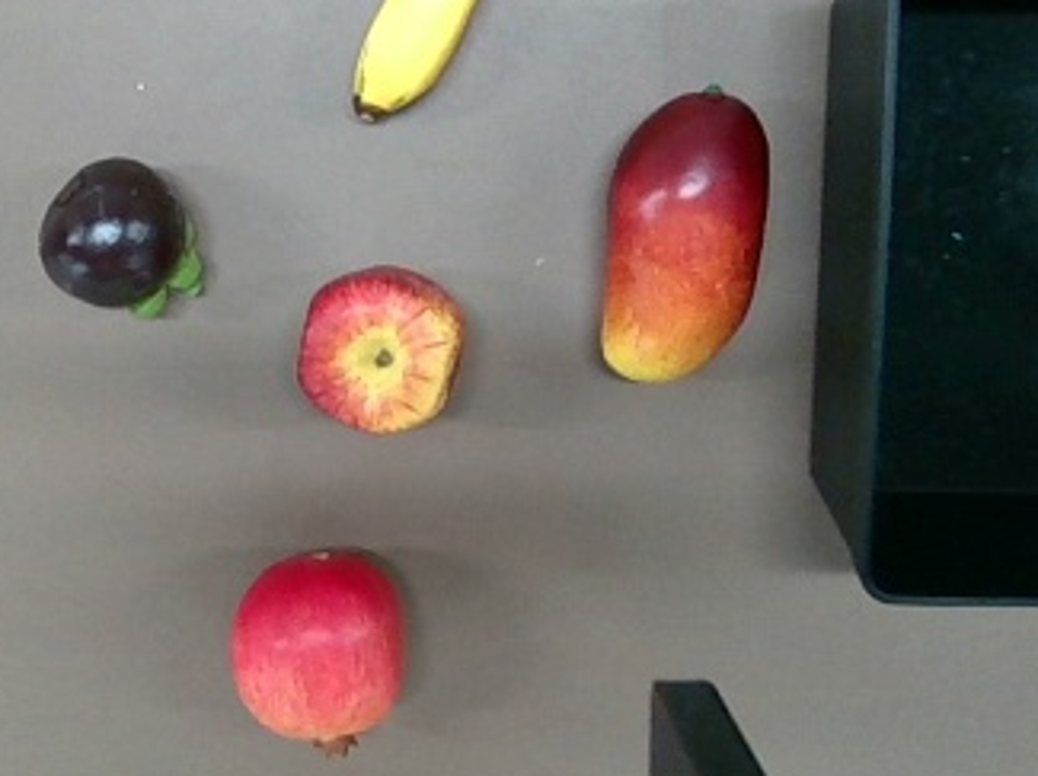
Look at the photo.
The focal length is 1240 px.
Does the pomegranate span more than 3 cm in width?
Answer: Yep.
If we moved the box at pixel [873, 266] instead of the camera, which way sideways would it need to go to be horizontally centred in the photo?
Answer: Left.
Imagine someone sliding the box at pixel [873, 266] over to the pomegranate. Right or left, in the image?
Answer: Left.
In the frame, which way do you look from the pomegranate to find the box at pixel [873, 266]: down or up?
Answer: Up.
